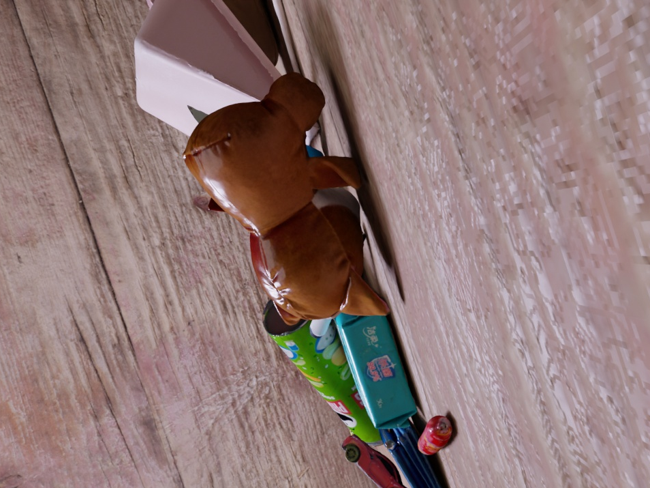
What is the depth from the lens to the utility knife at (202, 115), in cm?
59.4
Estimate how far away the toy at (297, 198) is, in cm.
50.3
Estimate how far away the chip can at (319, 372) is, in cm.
73.1
